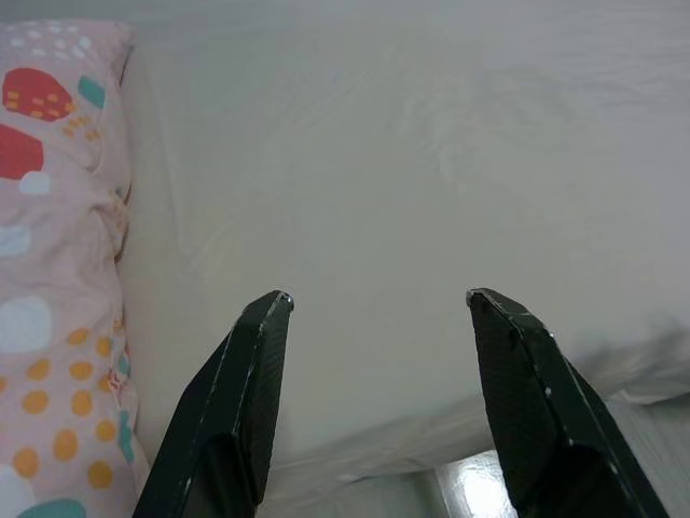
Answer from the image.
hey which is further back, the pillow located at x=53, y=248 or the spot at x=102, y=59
The spot at x=102, y=59 sits farther back.
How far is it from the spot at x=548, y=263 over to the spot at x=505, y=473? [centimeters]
Estimated: 31.0 cm.
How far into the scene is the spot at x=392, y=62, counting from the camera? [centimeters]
I'd estimate 53.0 cm.
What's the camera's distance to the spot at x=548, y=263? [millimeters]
362 mm or so.
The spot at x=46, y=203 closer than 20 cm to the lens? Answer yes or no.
No
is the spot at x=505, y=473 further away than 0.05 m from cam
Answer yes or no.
Yes
